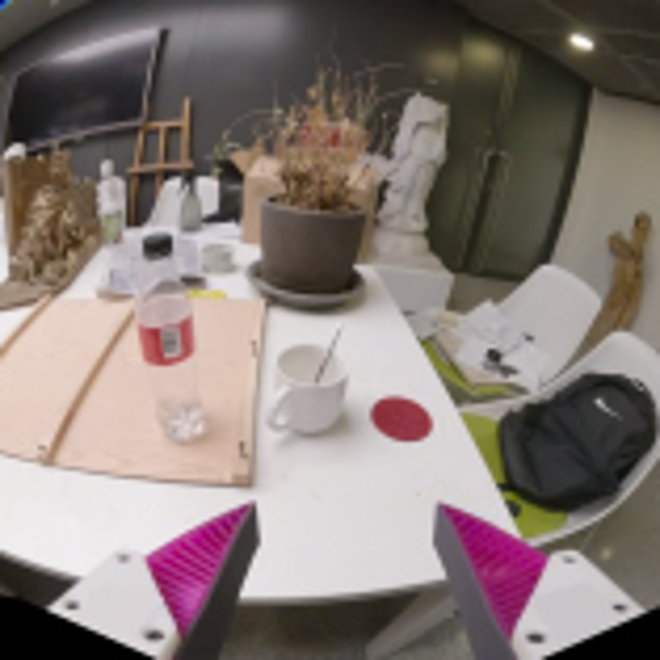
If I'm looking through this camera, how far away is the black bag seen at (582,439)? 691 mm.
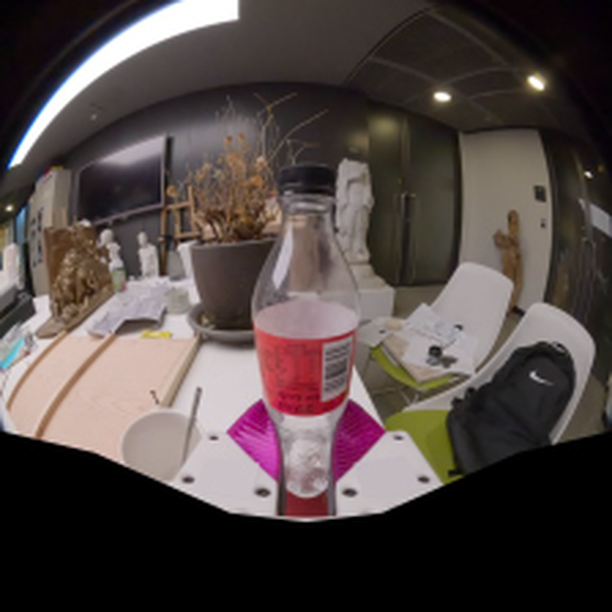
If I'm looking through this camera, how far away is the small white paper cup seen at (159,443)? 174 mm.
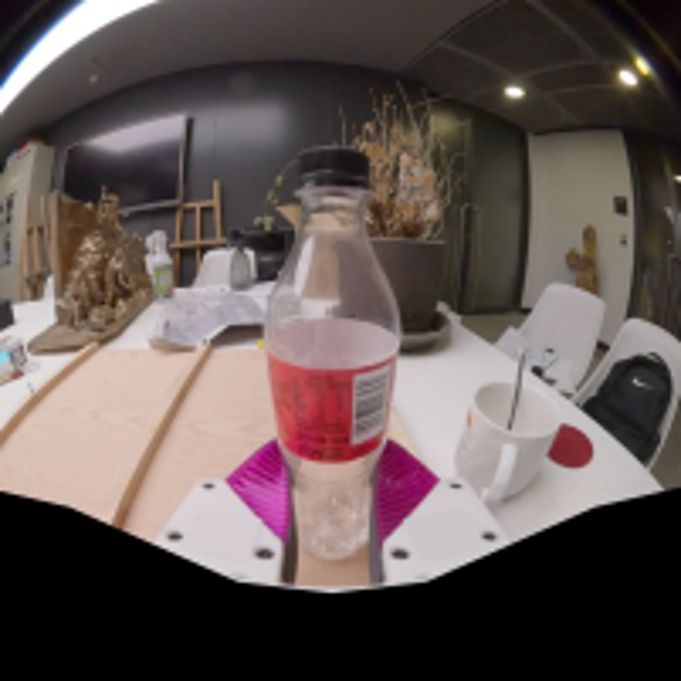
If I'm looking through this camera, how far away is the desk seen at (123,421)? 283 mm.
